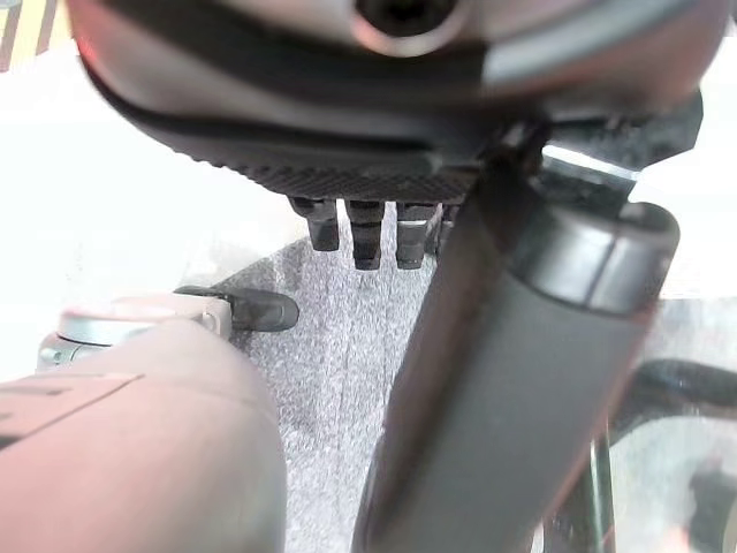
Tell me how far it is between the point at column 278, row 302 and the point at column 434, row 369.
[A] 280 mm
[B] 564 mm
-> [B]
How far does the camera sit from the point at column 71, row 279?
[A] 242 mm
[B] 365 mm
[C] 548 mm
-> [C]
Range to the point at column 278, row 302?
[A] 1315 mm
[B] 604 mm
-> [B]
The point at column 347, row 471 closer than 300 mm to the lens?
[A] No
[B] Yes
-> [A]
Say the depth of the point at column 517, row 309.
[A] 59 mm
[B] 110 mm
-> [A]
Tell me the distance between the camera and the point at column 434, row 369.
[A] 295 mm
[B] 584 mm
[C] 75 mm
[D] 149 mm
-> [C]
Depth estimate for the point at column 145, row 399, please.
[A] 312 mm
[B] 161 mm
-> [B]
What's the range from the camera to the point at column 395, row 456?
[A] 92 mm
[B] 174 mm
[C] 49 mm
[D] 328 mm
-> [A]
